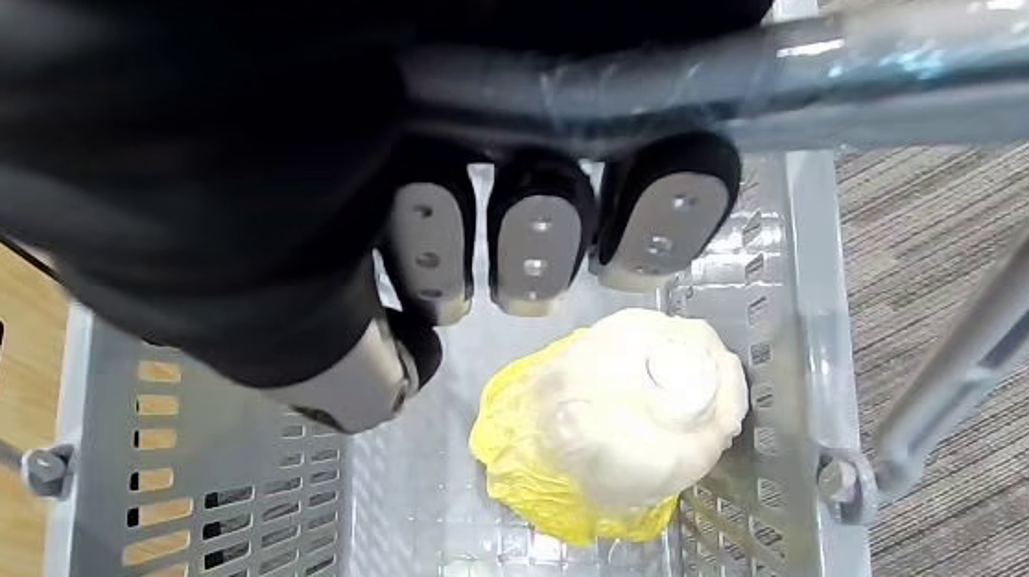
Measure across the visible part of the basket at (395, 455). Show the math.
Physical size: about 23.6 cm
Edge pixels: (78, 455), (817, 455)
Apparent size = 817 - 78 = 739 px
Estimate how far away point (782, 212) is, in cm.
16.0
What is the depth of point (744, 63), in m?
0.063
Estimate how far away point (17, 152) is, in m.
0.051
